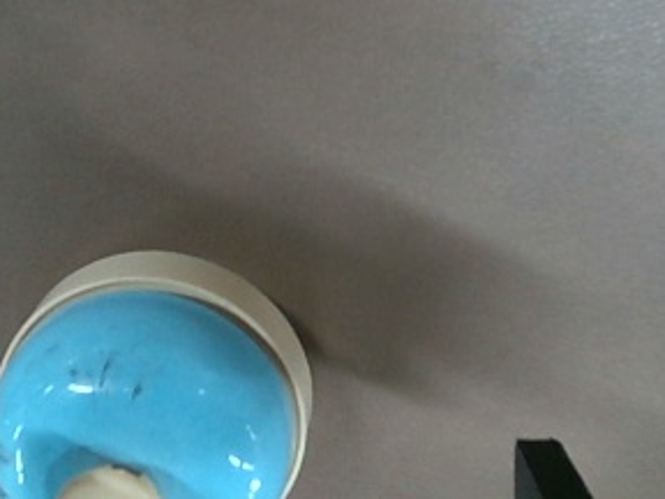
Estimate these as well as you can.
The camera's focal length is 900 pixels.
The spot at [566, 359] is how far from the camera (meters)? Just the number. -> 0.189
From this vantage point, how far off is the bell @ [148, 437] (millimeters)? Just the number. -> 155
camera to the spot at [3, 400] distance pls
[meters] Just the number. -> 0.161
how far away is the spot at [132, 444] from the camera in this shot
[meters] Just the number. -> 0.155
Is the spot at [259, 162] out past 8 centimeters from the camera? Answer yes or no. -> yes
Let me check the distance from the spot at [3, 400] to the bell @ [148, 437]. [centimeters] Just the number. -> 2.8
